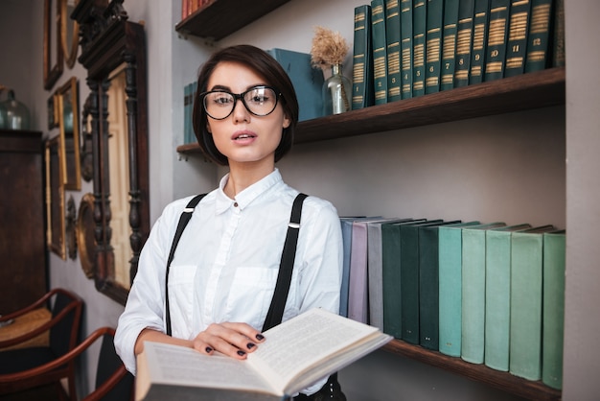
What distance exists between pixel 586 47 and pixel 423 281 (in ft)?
1.65

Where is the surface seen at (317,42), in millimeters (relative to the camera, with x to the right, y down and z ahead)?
(49, -439, 1097)

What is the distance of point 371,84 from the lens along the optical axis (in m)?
0.99

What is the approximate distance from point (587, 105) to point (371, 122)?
472 millimetres

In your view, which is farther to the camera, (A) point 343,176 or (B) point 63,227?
(B) point 63,227

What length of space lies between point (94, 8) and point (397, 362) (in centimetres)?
225

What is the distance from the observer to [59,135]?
10.4 feet

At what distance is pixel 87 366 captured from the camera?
283 cm

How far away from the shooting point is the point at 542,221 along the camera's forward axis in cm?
86

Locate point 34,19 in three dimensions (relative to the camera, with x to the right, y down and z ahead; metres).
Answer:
(-2.87, -1.95, 4.25)

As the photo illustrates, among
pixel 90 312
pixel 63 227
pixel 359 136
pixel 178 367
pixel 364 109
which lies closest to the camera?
pixel 178 367

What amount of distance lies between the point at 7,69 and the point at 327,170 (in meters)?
4.62

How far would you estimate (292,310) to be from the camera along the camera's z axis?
92 centimetres

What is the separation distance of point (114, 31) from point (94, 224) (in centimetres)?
125

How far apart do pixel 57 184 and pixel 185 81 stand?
8.02 feet

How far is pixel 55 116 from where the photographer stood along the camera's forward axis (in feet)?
11.1

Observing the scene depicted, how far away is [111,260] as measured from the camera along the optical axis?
7.68ft

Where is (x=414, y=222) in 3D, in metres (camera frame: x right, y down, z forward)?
(0.28, 0.05, 0.97)

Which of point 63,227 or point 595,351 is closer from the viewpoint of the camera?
point 595,351

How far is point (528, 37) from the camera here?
72 centimetres

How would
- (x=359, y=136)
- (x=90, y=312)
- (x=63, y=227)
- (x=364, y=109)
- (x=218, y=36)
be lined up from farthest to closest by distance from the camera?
1. (x=63, y=227)
2. (x=90, y=312)
3. (x=218, y=36)
4. (x=359, y=136)
5. (x=364, y=109)

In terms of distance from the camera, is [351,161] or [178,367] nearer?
[178,367]

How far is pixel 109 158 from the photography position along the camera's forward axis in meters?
2.27
